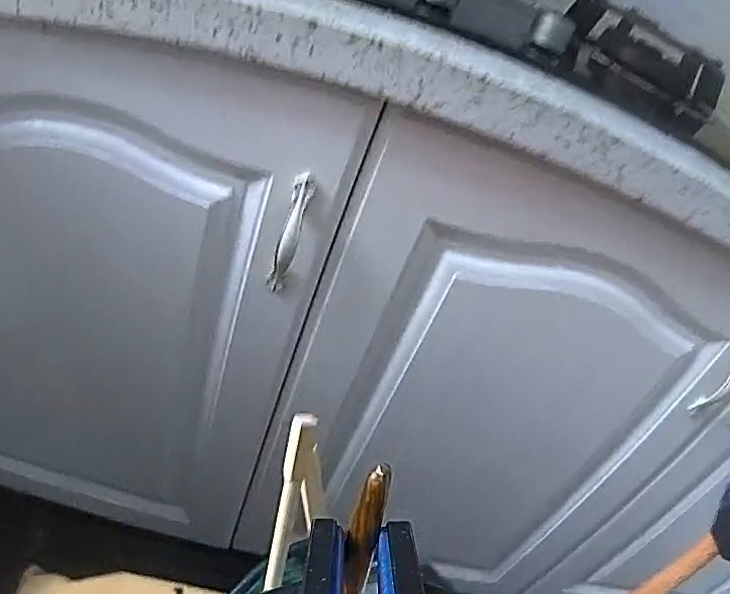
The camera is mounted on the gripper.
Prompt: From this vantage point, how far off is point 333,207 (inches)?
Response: 18.5 in

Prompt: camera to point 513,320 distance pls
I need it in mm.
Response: 532 mm

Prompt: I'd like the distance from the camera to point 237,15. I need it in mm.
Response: 360 mm

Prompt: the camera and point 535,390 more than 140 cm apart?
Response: no

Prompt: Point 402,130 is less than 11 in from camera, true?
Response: no

